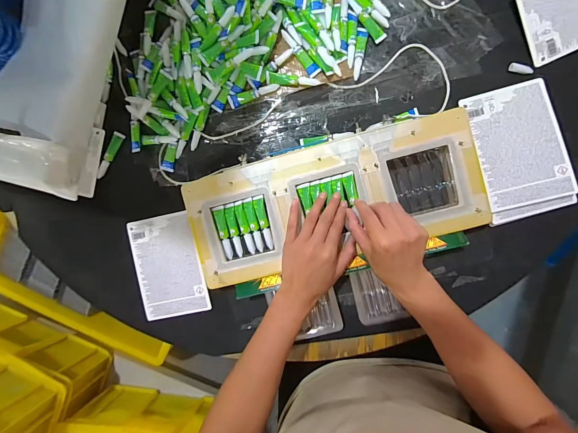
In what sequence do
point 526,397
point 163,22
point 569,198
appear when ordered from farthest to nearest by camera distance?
point 163,22
point 569,198
point 526,397

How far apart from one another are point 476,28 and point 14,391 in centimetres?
106.2

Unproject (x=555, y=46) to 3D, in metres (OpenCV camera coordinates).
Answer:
(0.379, -0.243, 0.407)

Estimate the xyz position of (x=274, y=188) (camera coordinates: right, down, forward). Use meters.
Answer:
(-0.021, -0.042, 0.440)

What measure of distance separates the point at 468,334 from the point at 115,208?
22.52 inches

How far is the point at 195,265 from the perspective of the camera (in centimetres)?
49.9

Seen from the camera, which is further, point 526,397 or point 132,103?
point 132,103

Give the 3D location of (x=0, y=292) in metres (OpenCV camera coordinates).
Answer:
(-0.740, 0.195, 0.787)

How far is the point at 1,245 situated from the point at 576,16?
1.278 m

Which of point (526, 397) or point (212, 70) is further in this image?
point (212, 70)

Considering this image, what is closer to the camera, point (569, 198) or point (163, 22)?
point (569, 198)

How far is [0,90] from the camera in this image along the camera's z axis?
319mm

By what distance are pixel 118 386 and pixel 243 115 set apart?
0.706m

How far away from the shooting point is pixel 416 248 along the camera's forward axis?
0.363m

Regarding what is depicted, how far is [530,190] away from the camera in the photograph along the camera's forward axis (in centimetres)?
40.9

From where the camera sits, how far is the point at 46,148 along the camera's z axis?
34.8 cm

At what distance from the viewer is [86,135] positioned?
1.233ft

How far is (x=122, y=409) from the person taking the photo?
0.667 m

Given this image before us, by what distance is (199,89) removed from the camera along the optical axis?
456 millimetres

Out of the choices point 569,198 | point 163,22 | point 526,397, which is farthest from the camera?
point 163,22

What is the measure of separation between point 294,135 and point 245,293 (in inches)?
10.16

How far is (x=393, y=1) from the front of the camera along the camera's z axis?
43.1 centimetres

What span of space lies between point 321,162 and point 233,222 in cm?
16.1
